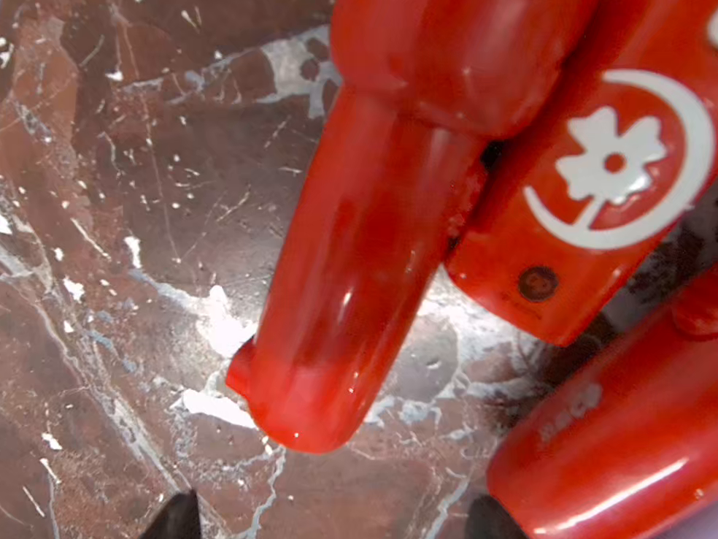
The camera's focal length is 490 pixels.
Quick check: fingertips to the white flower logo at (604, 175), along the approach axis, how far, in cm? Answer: 2.6
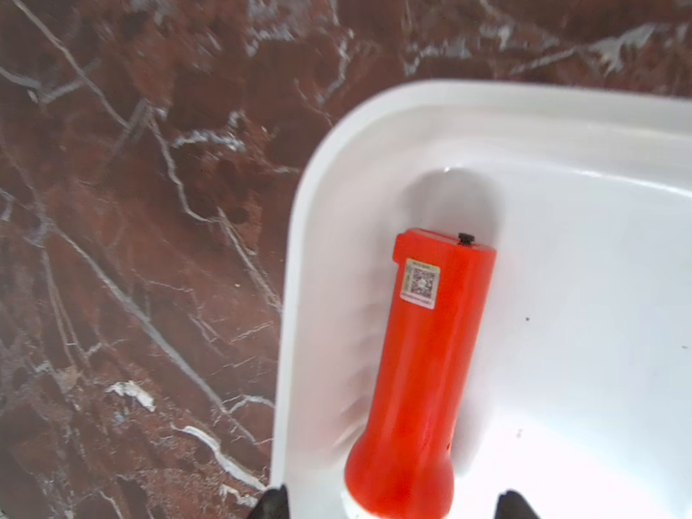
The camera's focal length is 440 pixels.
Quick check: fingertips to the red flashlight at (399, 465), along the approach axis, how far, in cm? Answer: 5.8
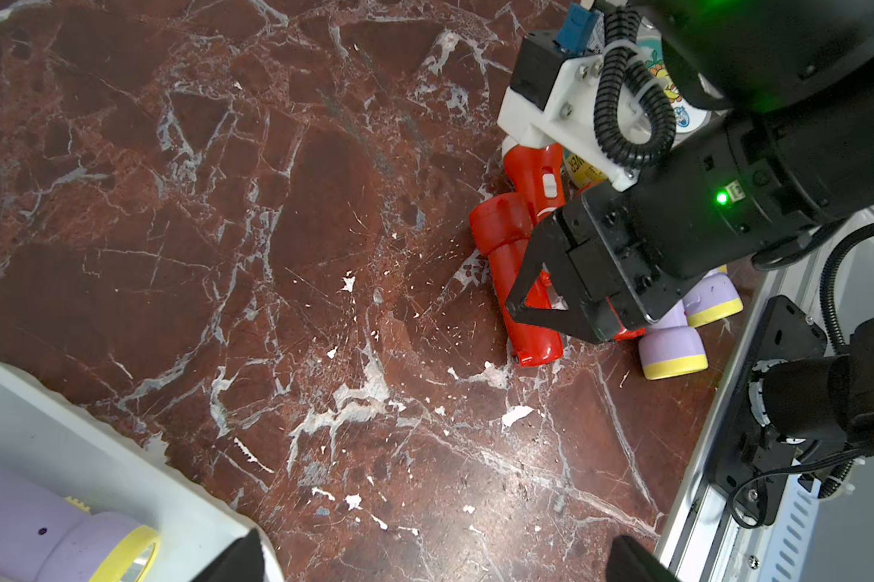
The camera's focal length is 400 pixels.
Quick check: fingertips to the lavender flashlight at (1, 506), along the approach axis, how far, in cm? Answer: 7.0
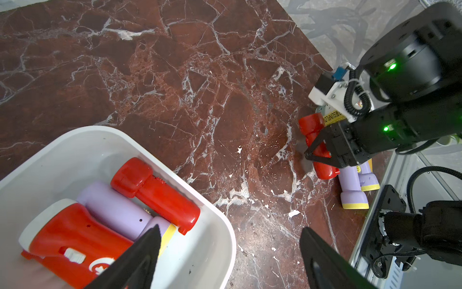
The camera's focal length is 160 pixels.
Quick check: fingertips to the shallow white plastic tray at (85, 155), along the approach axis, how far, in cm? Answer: 12.3
